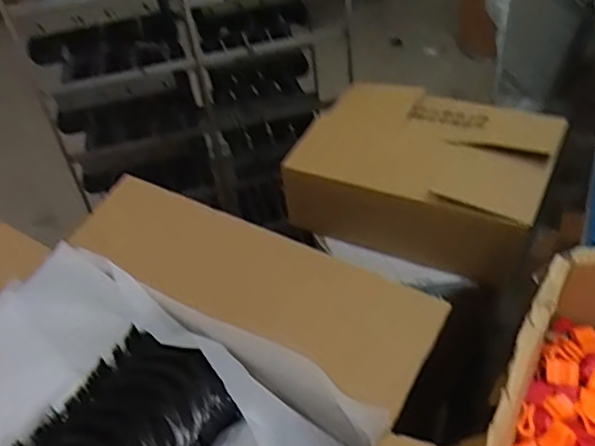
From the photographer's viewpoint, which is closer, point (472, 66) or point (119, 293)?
point (119, 293)

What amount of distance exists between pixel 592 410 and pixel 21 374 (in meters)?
0.720

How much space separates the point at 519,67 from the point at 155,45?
0.881 m

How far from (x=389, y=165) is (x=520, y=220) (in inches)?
8.61

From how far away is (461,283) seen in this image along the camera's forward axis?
0.978 metres

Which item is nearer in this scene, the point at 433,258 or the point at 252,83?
the point at 433,258

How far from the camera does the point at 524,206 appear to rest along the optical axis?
86.9 cm

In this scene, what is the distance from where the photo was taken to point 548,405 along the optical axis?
52.1 cm

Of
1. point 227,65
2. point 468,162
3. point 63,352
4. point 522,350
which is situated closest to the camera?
point 522,350

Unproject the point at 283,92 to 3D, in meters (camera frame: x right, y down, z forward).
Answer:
(-0.046, -0.429, 1.942)

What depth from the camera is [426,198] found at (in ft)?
2.998

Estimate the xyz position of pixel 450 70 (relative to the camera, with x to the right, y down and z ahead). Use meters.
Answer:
(0.641, -0.641, 2.486)

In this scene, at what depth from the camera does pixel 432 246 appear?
0.970 meters

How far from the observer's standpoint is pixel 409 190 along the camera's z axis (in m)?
0.919

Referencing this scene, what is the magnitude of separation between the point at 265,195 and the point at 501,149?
2.719ft

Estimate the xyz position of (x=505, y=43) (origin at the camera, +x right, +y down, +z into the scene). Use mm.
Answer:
(507, -437, 1440)

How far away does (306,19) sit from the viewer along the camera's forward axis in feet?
5.636

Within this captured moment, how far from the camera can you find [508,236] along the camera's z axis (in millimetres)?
877

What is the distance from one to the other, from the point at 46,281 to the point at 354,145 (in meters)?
0.519

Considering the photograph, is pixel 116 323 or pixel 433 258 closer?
pixel 116 323

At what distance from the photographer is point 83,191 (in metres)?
1.414

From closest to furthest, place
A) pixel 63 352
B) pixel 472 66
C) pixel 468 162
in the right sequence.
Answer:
pixel 63 352, pixel 468 162, pixel 472 66

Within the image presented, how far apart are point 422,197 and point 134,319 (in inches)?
18.65
